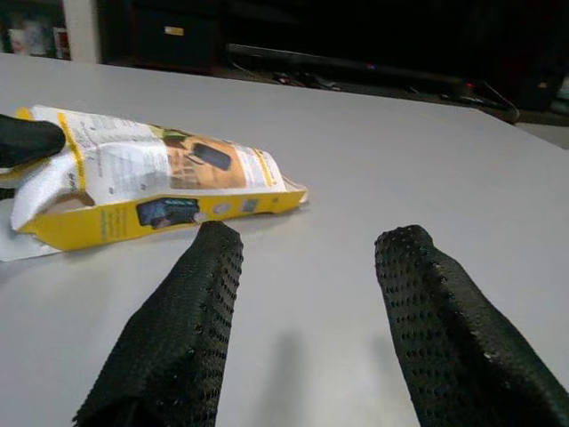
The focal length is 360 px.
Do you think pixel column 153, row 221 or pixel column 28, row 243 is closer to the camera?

pixel column 28, row 243

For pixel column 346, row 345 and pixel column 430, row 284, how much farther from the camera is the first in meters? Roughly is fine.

roughly 0.11 m

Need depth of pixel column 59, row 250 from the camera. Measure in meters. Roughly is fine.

roughly 0.21 m

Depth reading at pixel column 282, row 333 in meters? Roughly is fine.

roughly 0.19 m

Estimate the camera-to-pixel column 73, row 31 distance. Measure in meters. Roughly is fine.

roughly 0.96 m

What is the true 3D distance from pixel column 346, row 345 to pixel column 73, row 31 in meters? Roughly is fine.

roughly 1.11 m

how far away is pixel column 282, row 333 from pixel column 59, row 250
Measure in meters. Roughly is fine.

roughly 0.14 m

